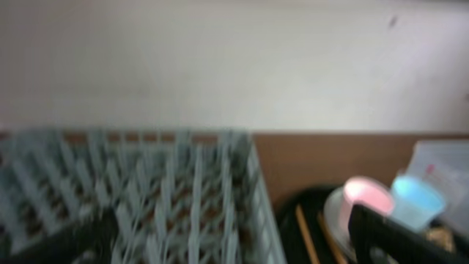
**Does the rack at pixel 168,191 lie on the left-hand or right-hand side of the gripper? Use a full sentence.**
With respect to the fingers, the rack at pixel 168,191 is located on the left.

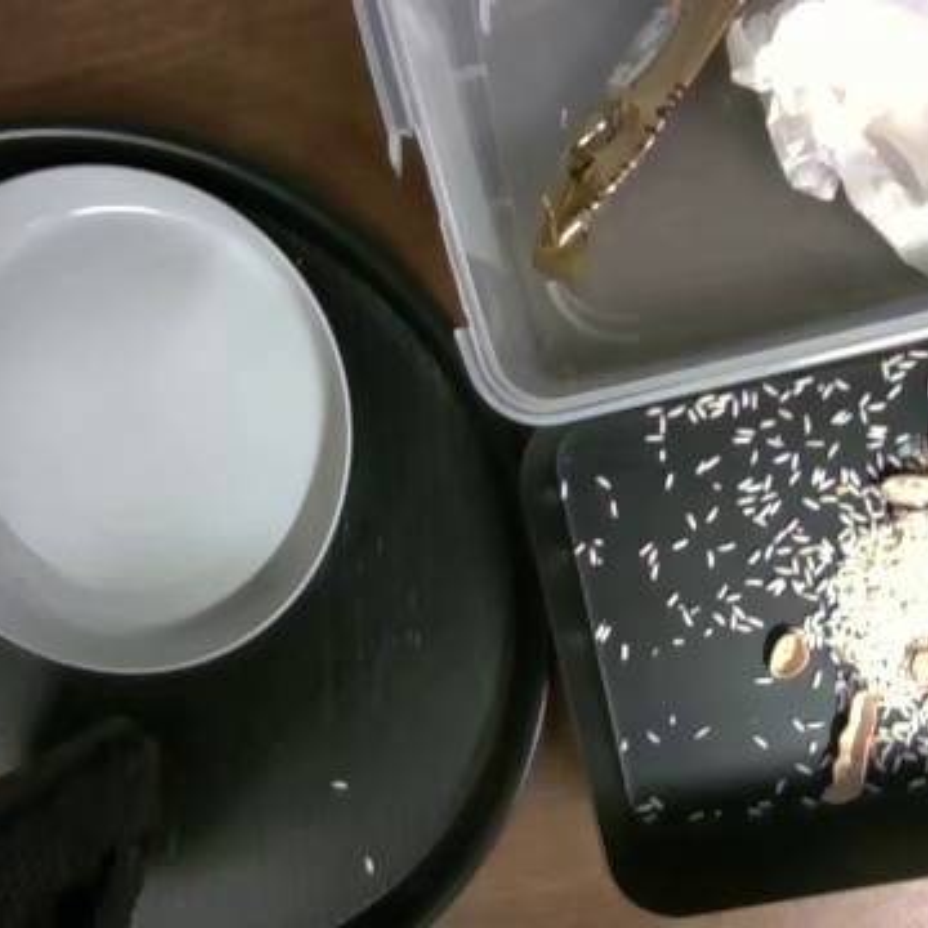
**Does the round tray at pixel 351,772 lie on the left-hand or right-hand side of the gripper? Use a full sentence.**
With respect to the fingers, the round tray at pixel 351,772 is located on the left.

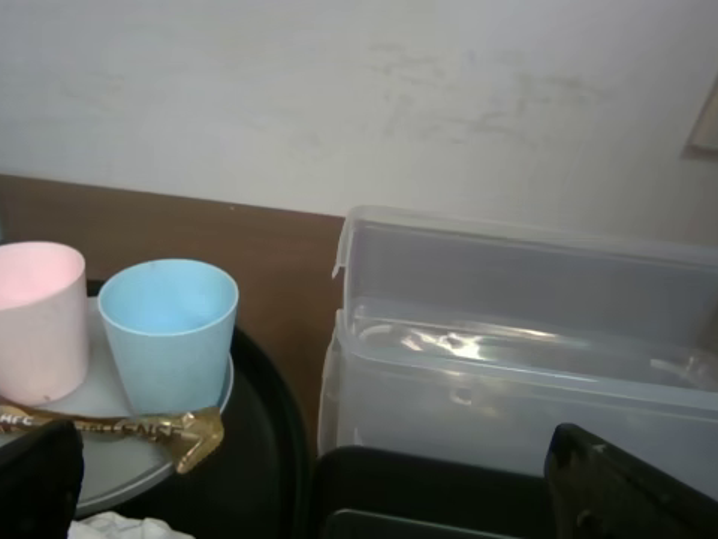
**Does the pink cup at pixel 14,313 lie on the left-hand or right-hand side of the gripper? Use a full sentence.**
With respect to the fingers, the pink cup at pixel 14,313 is located on the left.

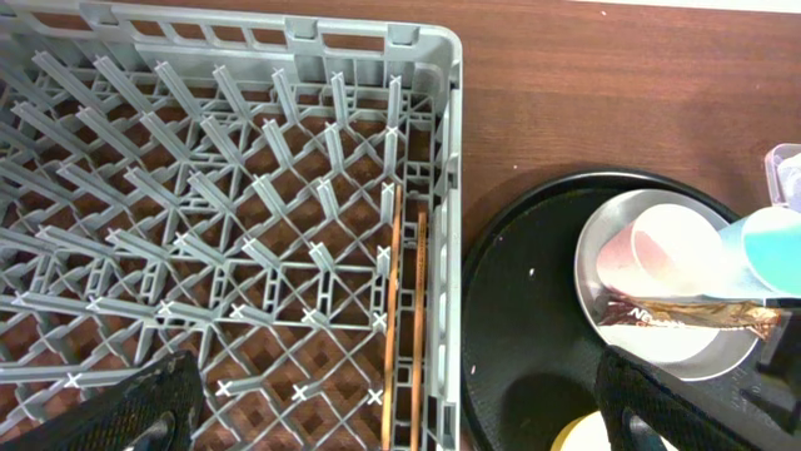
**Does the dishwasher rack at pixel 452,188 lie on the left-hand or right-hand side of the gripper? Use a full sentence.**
With respect to the fingers, the dishwasher rack at pixel 452,188 is located on the right.

